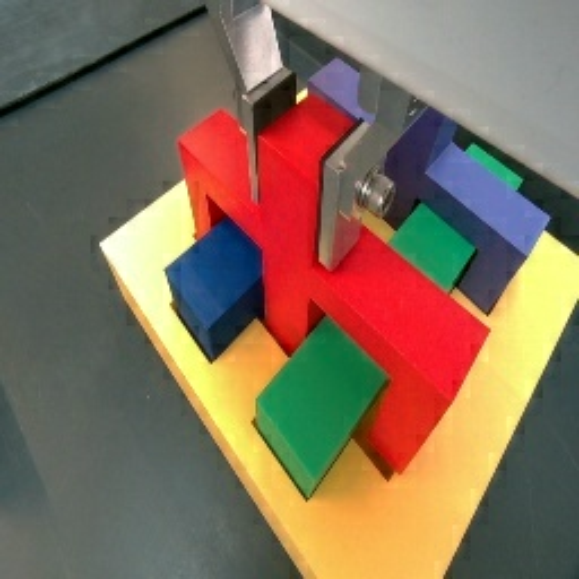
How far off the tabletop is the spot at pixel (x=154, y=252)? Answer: 5.4cm
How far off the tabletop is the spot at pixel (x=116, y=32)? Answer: 1.5cm
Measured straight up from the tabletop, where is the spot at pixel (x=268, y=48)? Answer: 16.3cm
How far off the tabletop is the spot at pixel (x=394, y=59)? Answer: 19.3cm
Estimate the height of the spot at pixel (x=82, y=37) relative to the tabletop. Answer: 2.1cm
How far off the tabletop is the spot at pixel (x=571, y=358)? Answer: 0.0cm
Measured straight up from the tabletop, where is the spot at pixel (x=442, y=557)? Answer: 5.5cm
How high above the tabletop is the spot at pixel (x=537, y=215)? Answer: 9.7cm
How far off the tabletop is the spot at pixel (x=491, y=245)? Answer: 8.9cm
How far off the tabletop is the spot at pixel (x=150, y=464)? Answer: 0.0cm
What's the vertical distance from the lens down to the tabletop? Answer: 23.4cm
